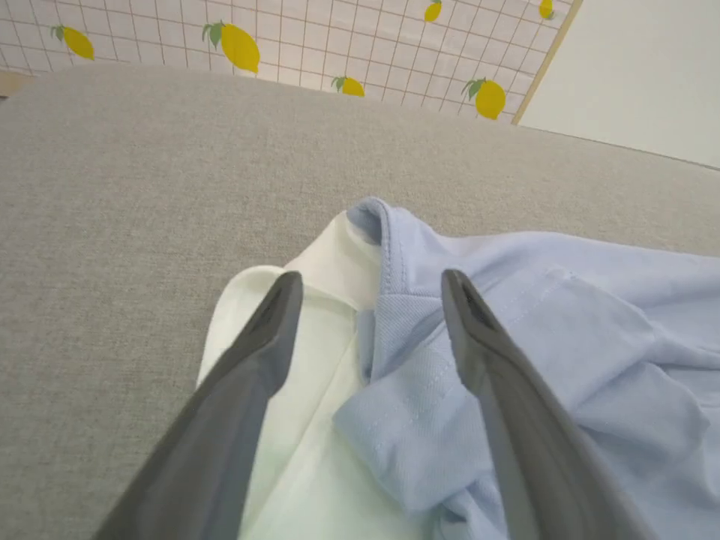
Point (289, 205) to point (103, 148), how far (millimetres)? Roughly 139 mm in a straight line.
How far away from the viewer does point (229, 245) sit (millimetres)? The depth is 205 mm.
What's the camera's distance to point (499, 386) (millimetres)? 77 mm or so.
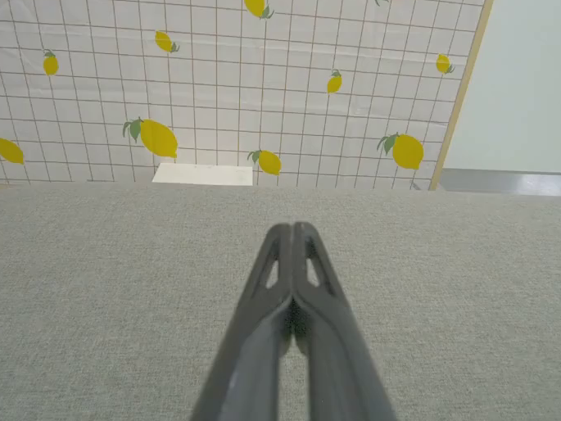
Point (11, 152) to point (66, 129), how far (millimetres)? Roughly 156 mm in a straight line.
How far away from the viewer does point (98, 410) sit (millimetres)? The depth is 215 mm.
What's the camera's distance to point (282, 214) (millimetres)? 393 mm or so.
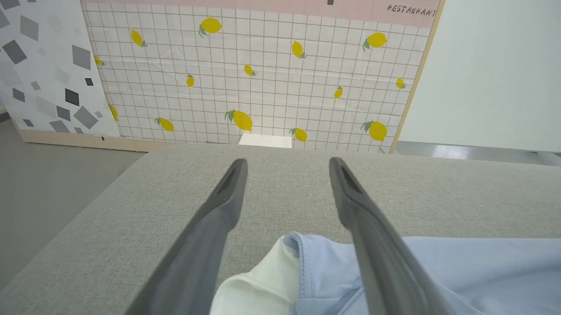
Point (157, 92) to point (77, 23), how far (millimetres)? Roughly 352 mm in a straight line.
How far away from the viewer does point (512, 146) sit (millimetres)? The depth is 1138 mm.
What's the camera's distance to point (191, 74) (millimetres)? 839 mm or so.
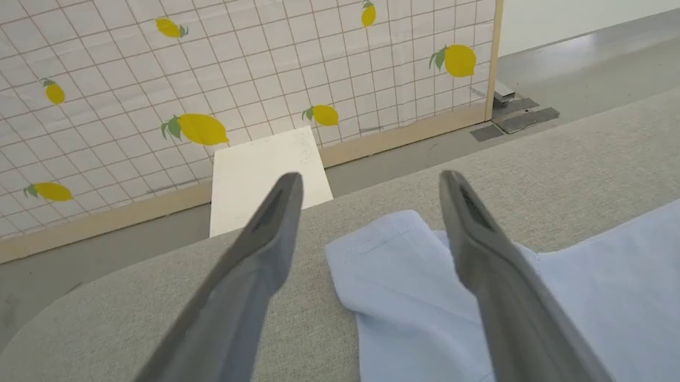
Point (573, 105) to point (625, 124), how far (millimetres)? Roughly 725 mm in a straight line.
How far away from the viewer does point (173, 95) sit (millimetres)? The depth is 693 mm.
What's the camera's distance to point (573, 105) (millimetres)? 941 mm or so.
